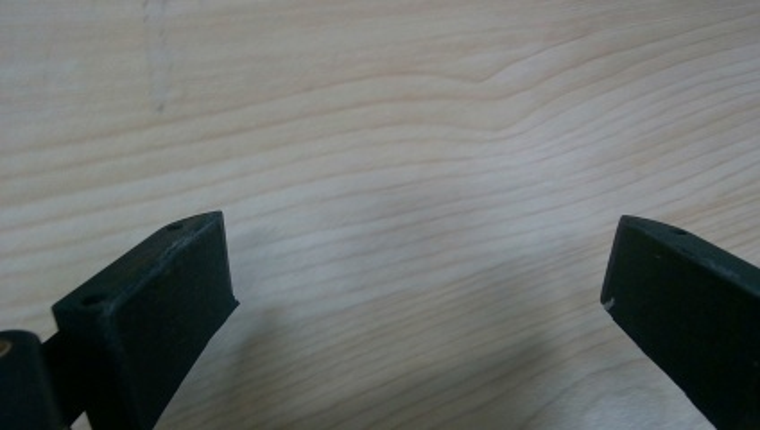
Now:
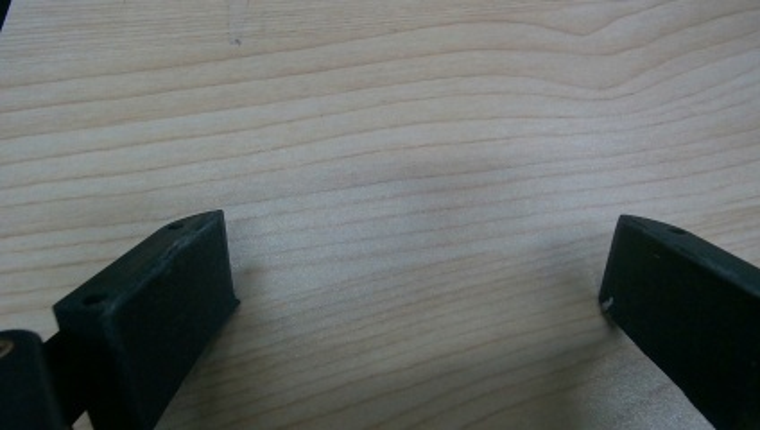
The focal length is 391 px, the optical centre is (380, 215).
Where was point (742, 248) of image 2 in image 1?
hidden
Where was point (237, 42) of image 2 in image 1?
[160, 108]
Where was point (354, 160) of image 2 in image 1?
[274, 216]
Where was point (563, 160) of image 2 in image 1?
[464, 199]
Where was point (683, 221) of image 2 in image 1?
[569, 246]
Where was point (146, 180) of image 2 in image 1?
[73, 252]
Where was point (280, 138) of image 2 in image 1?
[204, 201]
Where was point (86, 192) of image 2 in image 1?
[11, 271]
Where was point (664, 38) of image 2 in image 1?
[549, 80]
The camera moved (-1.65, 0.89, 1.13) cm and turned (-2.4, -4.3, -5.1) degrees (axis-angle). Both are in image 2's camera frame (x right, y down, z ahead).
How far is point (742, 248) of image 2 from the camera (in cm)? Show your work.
Same point in image 1: hidden, so can't triangulate
Estimated depth ≈ 10.6 cm
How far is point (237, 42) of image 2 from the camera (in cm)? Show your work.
Same point in image 1: (160, 108)
Lens distortion: small
Corrected for the turn = (160, 108) rotated by (2.4, 4.3, 5.1) degrees = (205, 77)
Disparity in y = 77 - 42 = 35 px
Pixels from centre = 77 - 215 = -138 px
Depth = (focal length · move down - pixels from centre · move ahead) / disparity = (391 · 0.89 - (-138) · 1.13) / 35 = (347.99 - (-155.94)) / 35 = 503.93 / 35 = 14.4 cm
